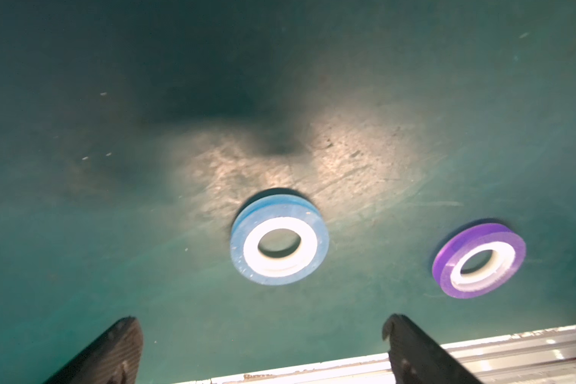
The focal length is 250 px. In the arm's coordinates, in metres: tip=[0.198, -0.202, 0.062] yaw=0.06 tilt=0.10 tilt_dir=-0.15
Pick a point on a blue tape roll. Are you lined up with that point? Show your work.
Blue tape roll: pixel (273, 212)
Where the gripper would land: (257, 229)
Gap right in the image ≈ 0.009 m
Gap up in the image ≈ 0.010 m
Image right, in the arm's axes = (cos(yaw), sin(yaw)) = (cos(0.06), sin(0.06)) = (0.998, 0.060)
Image up, in the arm's axes = (-sin(yaw), cos(yaw)) = (-0.060, 0.998)
Move = gap right * image right + gap up * image up = 0.009 * (0.998, 0.060) + 0.010 * (-0.060, 0.998) = (0.008, 0.011) m
Goal = tip + move = (0.198, -0.202) + (0.008, 0.011) = (0.206, -0.191) m
Distance to move = sqrt(0.008^2 + 0.011^2) = 0.014 m
Lined up (within 0.02 m)? 0.014 < 0.02, so yes
